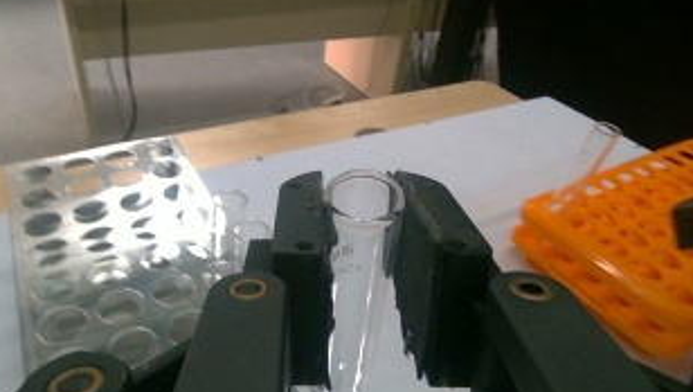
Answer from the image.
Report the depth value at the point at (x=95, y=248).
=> 0.23 m
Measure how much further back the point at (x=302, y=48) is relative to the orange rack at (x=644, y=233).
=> 2.18 m
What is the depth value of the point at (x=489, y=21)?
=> 1.51 m
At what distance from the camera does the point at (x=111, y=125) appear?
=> 1.69 m
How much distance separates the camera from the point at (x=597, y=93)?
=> 1.24 m
